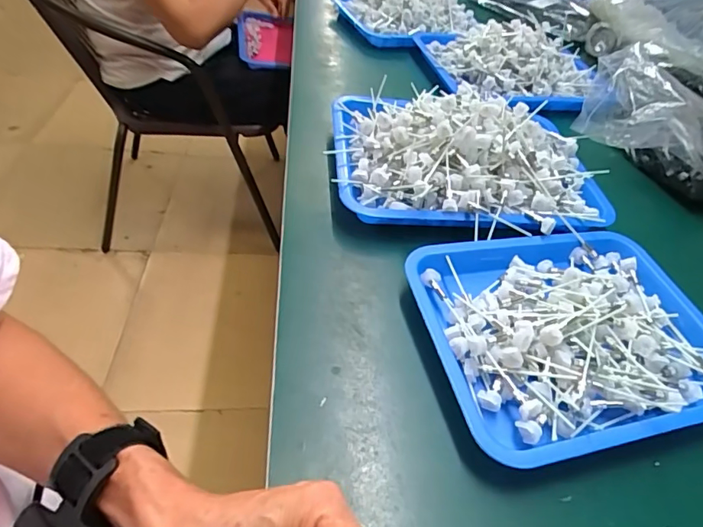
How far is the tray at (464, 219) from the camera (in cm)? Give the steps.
Endpoints: (331, 180), (605, 196)
Physical span ~ 34.1 cm
Span in the image = sqrt((605 - 331)**2 + (196 - 180)**2) = 274 px
Focal length ~ 490 px
Depth = focal length * physical span / span in the image = 490 * 34.1 / 274 = 61.0 cm
